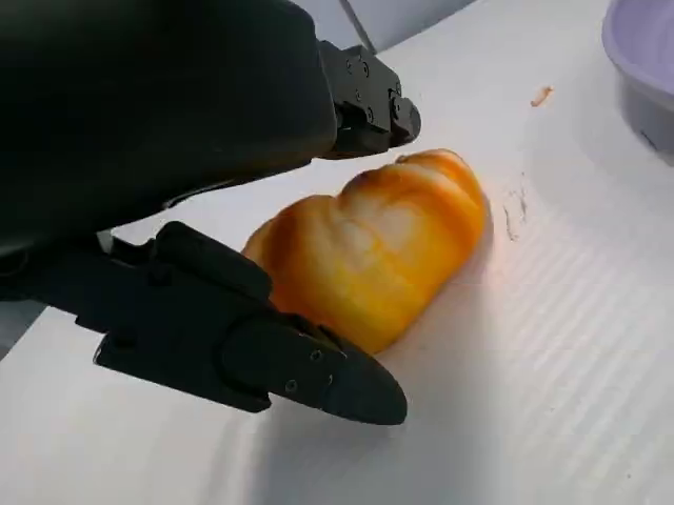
Operator: Give a pixel on the roll, and its distance along the optical axis in centimetres.
Robot: 379,248, 12 cm
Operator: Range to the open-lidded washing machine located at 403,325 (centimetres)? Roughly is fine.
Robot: Not found
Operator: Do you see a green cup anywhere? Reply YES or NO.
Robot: NO
